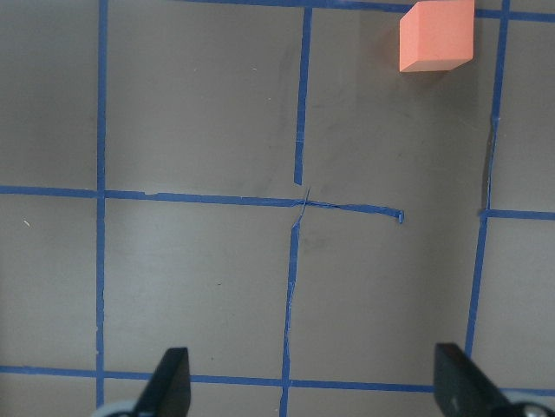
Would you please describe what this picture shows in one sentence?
A reddish-orange block sits near the top right of a grey surface marked with a grid of blue lines, with two dark gripper fingertips visible at the bottom edge.

Depth to the orange block at [438, 36], please. I need it in cm. A rough figure will do. Reply in plain English.
I'd say 42 centimeters.

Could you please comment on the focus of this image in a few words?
Surface sharp, gripper fingertips blurry.

Would you say the spot at pixel [378, 142] lies more than 80 centimeters from where the camera is?
No

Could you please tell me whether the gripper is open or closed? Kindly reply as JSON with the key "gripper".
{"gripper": "open"}

What depth would a depth sensor at the camera report for the spot at pixel [387, 24], in cm? A rough figure will do. Reply in plain English.
Roughly 48 centimeters.

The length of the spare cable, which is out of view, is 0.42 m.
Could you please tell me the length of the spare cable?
The spare cable is 0.42 m long.

